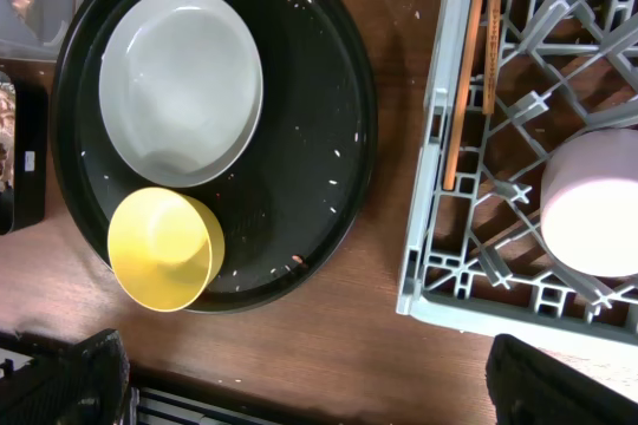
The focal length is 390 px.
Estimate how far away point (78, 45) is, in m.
0.414
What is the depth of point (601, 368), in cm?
30.6
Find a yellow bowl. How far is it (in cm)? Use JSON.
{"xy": [164, 229], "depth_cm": 41.1}
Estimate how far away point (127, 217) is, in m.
0.383
